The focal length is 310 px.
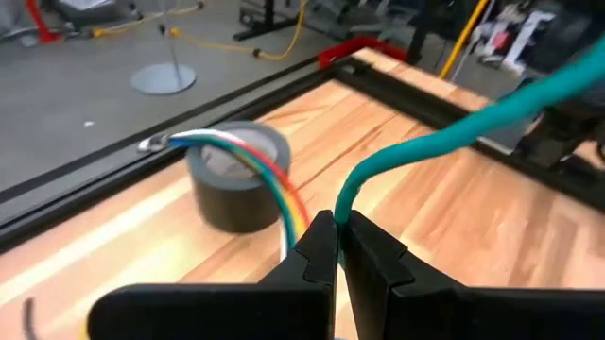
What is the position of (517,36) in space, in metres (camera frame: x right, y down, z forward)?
(1.872, -1.208, 2.669)

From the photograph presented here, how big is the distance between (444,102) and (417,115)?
0.218 feet

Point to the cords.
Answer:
[426, 146]

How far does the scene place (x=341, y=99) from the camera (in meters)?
0.545

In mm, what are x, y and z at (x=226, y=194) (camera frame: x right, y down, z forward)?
(-74, 20, 286)

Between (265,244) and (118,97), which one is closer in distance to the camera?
(265,244)

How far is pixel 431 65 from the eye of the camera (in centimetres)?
254.5

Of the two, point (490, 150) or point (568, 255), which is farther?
point (490, 150)

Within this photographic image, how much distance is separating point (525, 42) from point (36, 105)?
3644 mm

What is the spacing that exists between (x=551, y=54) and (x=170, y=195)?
344.6 cm

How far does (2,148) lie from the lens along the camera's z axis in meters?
1.485

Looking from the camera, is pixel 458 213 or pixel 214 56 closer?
pixel 458 213

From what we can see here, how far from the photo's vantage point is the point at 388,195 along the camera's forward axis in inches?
15.57

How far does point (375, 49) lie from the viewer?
230.1cm

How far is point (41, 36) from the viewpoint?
231.5 centimetres

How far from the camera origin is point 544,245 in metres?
0.362

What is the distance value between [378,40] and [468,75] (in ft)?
2.666

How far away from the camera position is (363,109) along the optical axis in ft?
1.745
